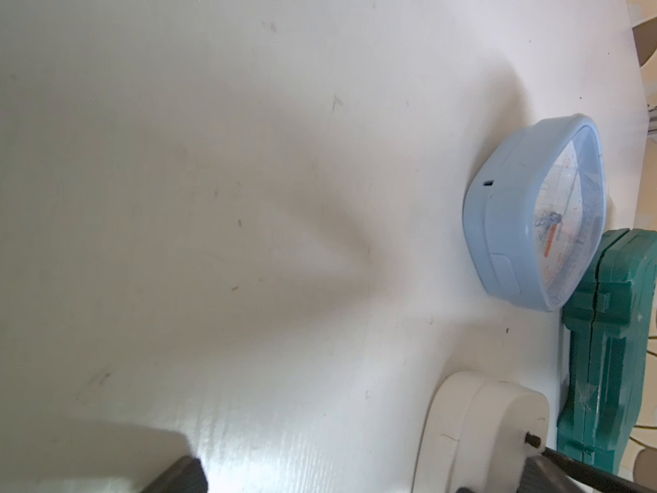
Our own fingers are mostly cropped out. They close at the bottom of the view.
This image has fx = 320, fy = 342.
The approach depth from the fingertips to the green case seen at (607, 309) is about 201 millimeters.
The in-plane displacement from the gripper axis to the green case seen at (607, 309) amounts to 230 millimeters right and 64 millimeters down.
